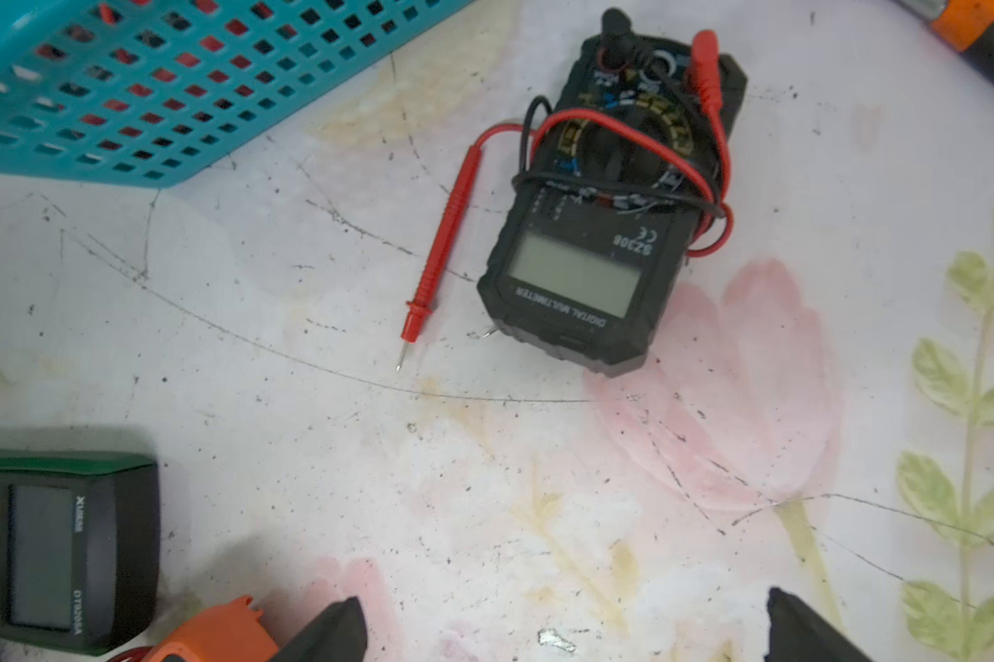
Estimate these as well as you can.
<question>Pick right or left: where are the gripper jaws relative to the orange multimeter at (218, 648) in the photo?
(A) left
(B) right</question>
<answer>(B)</answer>
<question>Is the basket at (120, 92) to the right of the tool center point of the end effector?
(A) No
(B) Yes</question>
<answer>(A)</answer>
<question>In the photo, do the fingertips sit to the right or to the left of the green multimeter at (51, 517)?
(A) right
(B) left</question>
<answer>(A)</answer>
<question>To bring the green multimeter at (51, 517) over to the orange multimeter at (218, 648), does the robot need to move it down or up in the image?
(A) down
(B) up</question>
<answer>(A)</answer>
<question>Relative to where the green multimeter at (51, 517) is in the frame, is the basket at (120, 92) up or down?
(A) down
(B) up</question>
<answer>(B)</answer>
